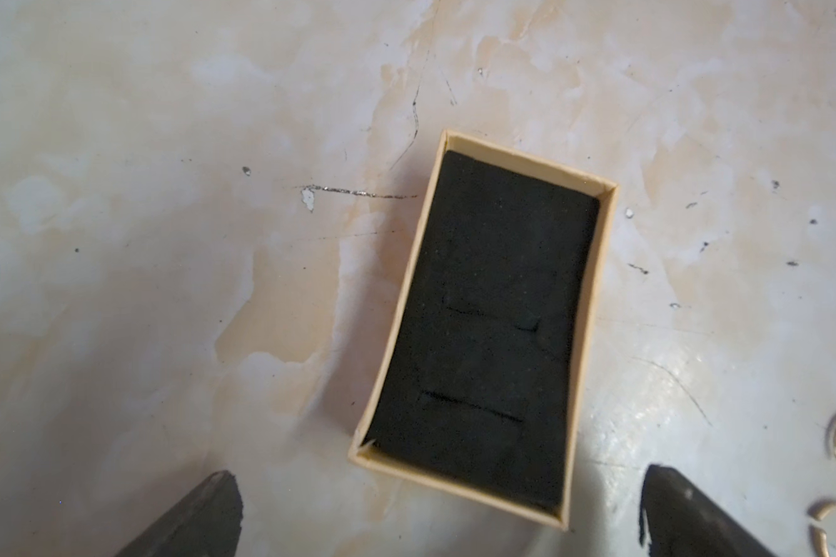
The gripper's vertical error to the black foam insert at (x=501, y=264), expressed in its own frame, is 0.041 metres up.
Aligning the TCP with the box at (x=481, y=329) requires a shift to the right.
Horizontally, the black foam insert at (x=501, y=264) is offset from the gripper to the right.
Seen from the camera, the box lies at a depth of 0.098 metres.
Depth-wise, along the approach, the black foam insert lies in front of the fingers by 0.028 metres.
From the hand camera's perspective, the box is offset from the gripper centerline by 0.030 metres up.
